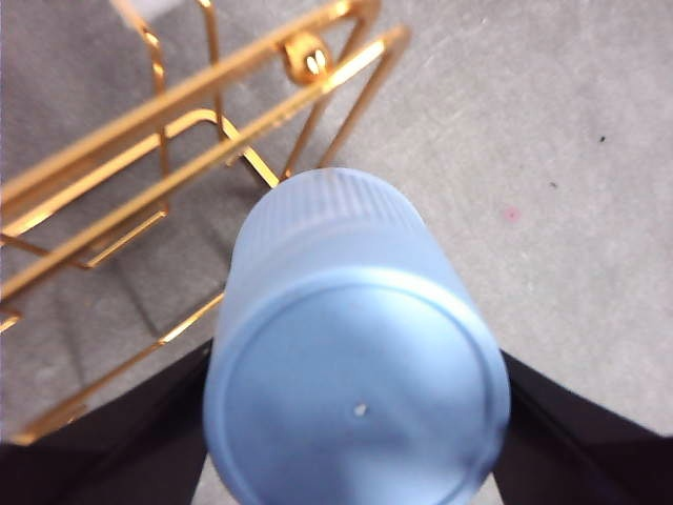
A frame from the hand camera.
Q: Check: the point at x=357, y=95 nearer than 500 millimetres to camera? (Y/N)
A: Y
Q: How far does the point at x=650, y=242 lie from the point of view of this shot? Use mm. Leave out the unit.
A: 319
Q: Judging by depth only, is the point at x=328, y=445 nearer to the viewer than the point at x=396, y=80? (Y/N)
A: Y
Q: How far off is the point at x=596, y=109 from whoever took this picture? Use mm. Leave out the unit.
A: 327
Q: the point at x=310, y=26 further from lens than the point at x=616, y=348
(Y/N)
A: N
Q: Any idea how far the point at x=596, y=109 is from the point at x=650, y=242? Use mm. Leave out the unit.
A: 96
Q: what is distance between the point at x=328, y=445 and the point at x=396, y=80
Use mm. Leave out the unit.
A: 253
